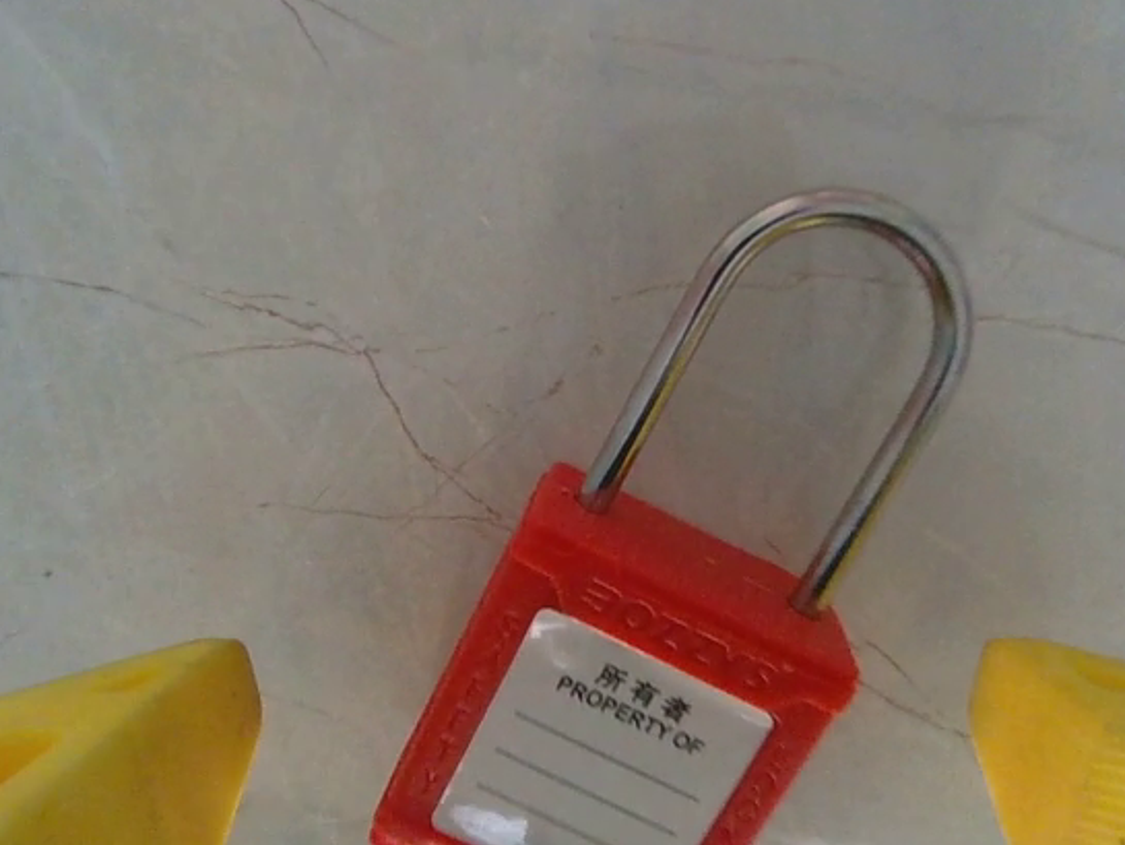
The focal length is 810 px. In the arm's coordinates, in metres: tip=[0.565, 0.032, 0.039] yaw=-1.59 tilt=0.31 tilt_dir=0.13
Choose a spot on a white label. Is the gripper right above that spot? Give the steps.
White label: at (607, 757)
Spot straight below the gripper: (614, 683)
Gap right in the picture ≈ 0.000 m
Gap up in the picture ≈ -0.004 m
Picture right, in the arm's axes = (cos(yaw), sin(yaw)) = (cos(-1.59), sin(-1.59)) = (-0.019, -1.000)
Picture up, in the arm's axes = (-sin(yaw), cos(yaw)) = (1.000, -0.019)
Move = gap right * picture right + gap up * picture up = 0.000 * (-0.019, -1.000) + (-0.004) * (1.000, -0.019) = (-0.004, 0.000) m
Target = tip + move = (0.565, 0.032) + (-0.004, 0.000) = (0.561, 0.032) m
Distance to move = sqrt((-0.004)^2 + 0.000^2) = 0.004 m
Lined up (within 0.02 m)? 0.004 < 0.02, so yes
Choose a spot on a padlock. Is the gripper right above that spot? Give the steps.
Padlock: at (640, 689)
Spot straight below the gripper: (614, 683)
Gap right in the picture ≈ 0.003 m
Gap up in the picture ≈ 0.004 m
Picture right, in the arm's axes = (cos(yaw), sin(yaw)) = (cos(-1.59), sin(-1.59)) = (-0.019, -1.000)
Picture up, in the arm's axes = (-sin(yaw), cos(yaw)) = (1.000, -0.019)
Move = gap right * picture right + gap up * picture up = 0.003 * (-0.019, -1.000) + 0.004 * (1.000, -0.019) = (0.004, -0.003) m
Target = tip + move = (0.565, 0.032) + (0.004, -0.003) = (0.569, 0.029) m
Distance to move = sqrt(0.004^2 + (-0.003)^2) = 0.005 m
Lined up (within 0.02 m)? 0.005 < 0.02, so yes
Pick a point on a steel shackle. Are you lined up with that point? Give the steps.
Steel shackle: at (837, 207)
Spot straight below the gripper: (614, 683)
Gap right in the picture ≈ 0.026 m
Gap up in the picture ≈ 0.054 m
Picture right, in the arm's axes = (cos(yaw), sin(yaw)) = (cos(-1.59), sin(-1.59)) = (-0.019, -1.000)
Picture up, in the arm's axes = (-sin(yaw), cos(yaw)) = (1.000, -0.019)
Move = gap right * picture right + gap up * picture up = 0.026 * (-0.019, -1.000) + 0.054 * (1.000, -0.019) = (0.054, -0.027) m
Target = tip + move = (0.565, 0.032) + (0.054, -0.027) = (0.619, 0.005) m
Distance to move = sqrt(0.054^2 + (-0.027)^2) = 0.060 m
Lined up (within 0.02 m)? 0.060 >= 0.02, so no
